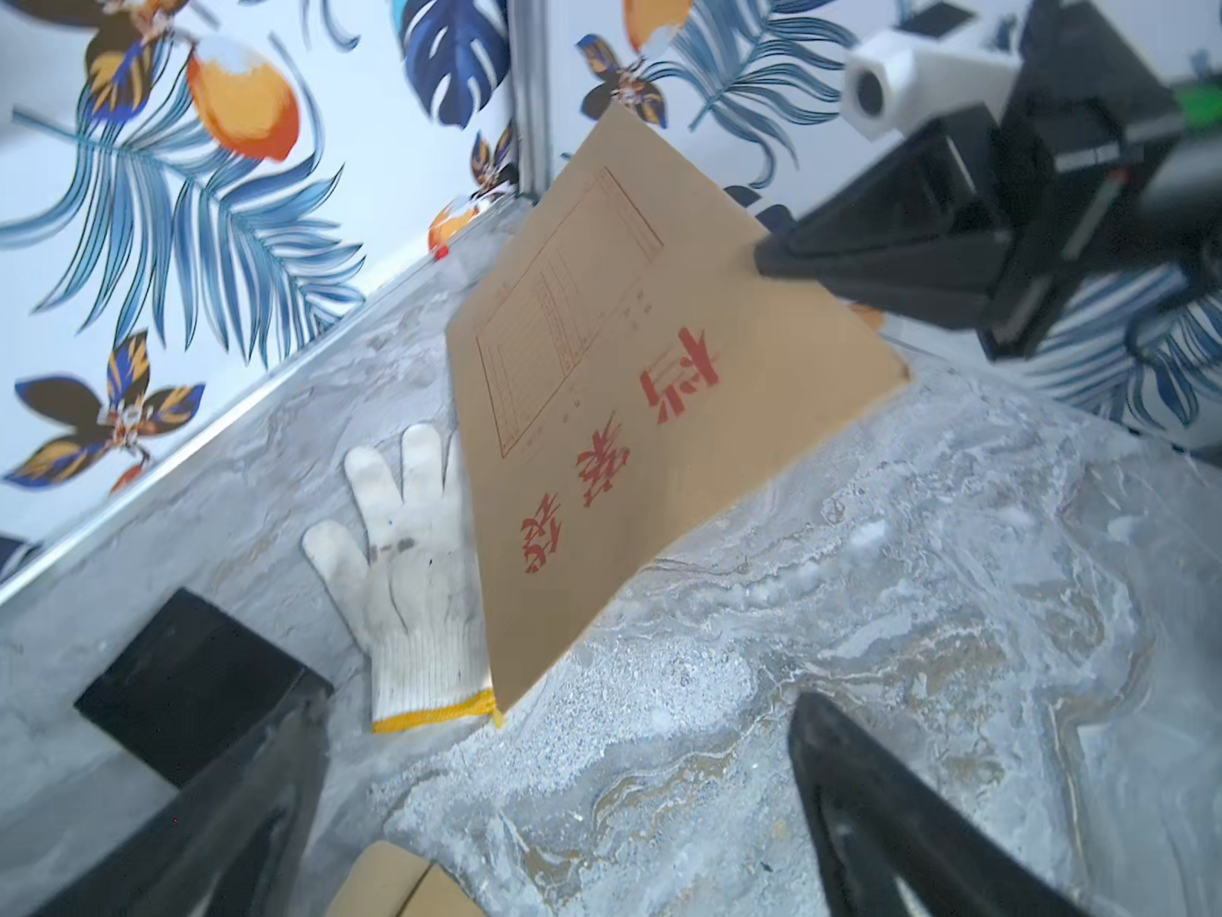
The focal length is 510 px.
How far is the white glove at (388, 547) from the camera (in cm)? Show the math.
Actual size: about 19.3 cm
Edge pixels: (374, 449), (416, 725)
Size in pixels = sqrt((416 - 374)^2 + (725 - 449)^2) = 279 px
Distance = focal length * actual size / size in pixels = 510 * 19.3 / 279 = 35.3 cm
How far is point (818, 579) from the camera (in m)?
0.355
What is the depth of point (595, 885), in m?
0.259
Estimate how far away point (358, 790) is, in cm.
28.0
